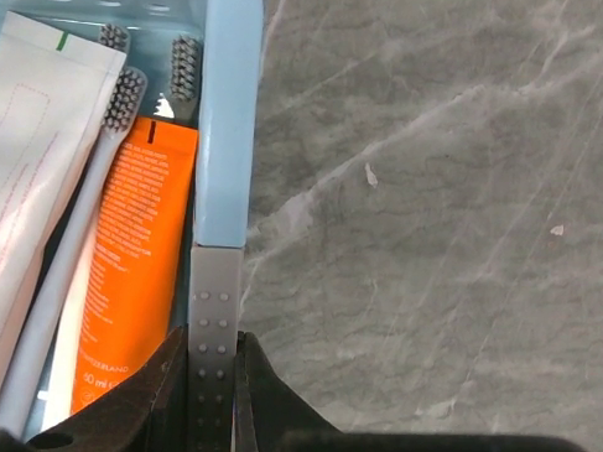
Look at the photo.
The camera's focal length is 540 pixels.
<question>Does the toothbrush @ <10, 412> lie closer than 22 cm to the tips of the claw? Yes or no?</question>
<answer>yes</answer>
<question>fingertips—the orange tube @ <149, 180> distance? (in cm) Answer in a sentence.</question>
<answer>Measured from the fingertips, the orange tube @ <149, 180> is 5.6 cm away.</answer>
